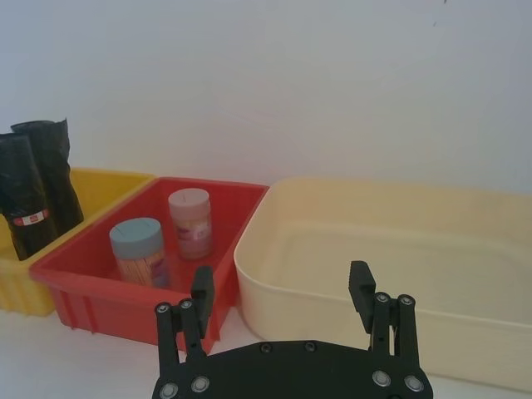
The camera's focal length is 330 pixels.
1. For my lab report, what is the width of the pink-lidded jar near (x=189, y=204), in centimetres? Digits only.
4.3
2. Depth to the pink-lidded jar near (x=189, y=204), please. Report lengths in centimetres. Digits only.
38.4
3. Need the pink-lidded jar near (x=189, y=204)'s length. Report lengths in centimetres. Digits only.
8.8
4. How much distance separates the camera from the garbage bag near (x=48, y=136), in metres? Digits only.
0.372
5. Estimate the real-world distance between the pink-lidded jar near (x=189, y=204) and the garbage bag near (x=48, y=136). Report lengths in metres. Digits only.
0.178
